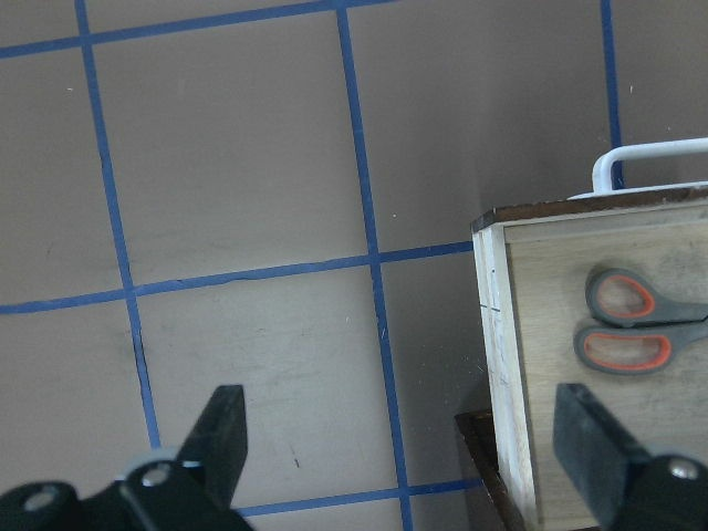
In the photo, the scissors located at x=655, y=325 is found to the right of the gripper.
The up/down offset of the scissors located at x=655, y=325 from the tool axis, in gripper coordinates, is 5.4 cm down.
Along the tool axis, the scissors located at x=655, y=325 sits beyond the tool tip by 22.6 cm.
